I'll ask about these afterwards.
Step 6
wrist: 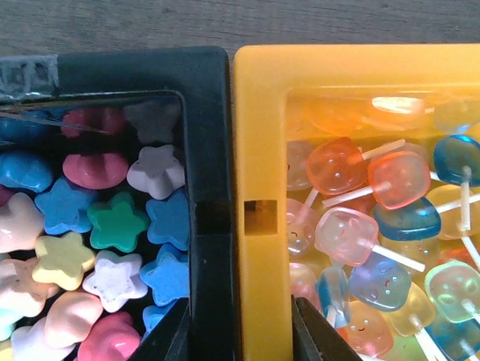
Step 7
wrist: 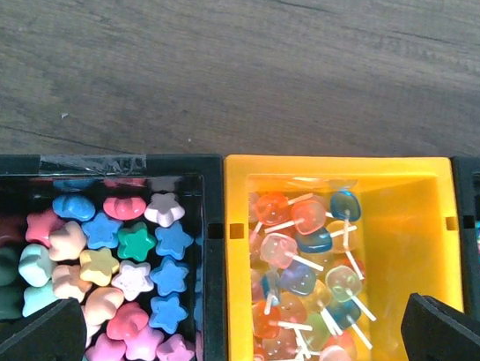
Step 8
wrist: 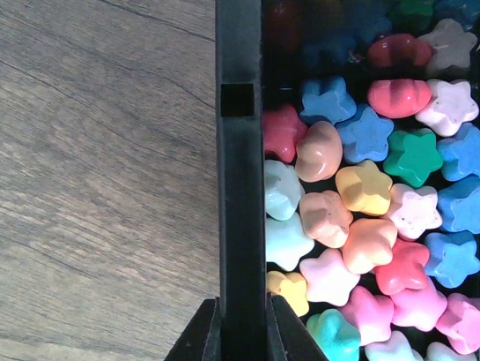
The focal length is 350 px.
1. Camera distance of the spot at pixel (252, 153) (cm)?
7.3 centimetres
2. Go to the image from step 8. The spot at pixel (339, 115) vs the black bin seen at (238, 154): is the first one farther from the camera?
Yes
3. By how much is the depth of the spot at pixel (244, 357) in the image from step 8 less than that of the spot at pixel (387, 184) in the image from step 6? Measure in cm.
5.6 centimetres
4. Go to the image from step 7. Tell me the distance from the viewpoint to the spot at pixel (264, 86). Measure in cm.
25.0 centimetres
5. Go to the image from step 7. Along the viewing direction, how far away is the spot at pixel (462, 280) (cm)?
17.2 centimetres
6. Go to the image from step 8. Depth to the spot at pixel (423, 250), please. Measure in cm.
13.3 centimetres
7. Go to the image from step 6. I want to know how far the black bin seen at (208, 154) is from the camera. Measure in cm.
7.8 centimetres
